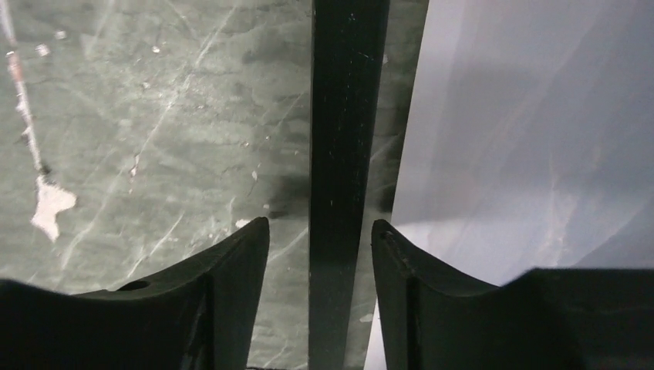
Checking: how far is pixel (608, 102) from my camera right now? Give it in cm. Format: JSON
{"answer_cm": 13.1}
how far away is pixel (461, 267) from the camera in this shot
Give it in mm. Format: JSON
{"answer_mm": 182}
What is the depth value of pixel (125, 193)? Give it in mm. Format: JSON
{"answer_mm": 144}
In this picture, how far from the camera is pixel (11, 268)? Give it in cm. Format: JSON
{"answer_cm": 16.4}
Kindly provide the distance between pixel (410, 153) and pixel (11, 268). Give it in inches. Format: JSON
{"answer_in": 7.9}
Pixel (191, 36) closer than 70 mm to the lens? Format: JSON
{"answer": false}
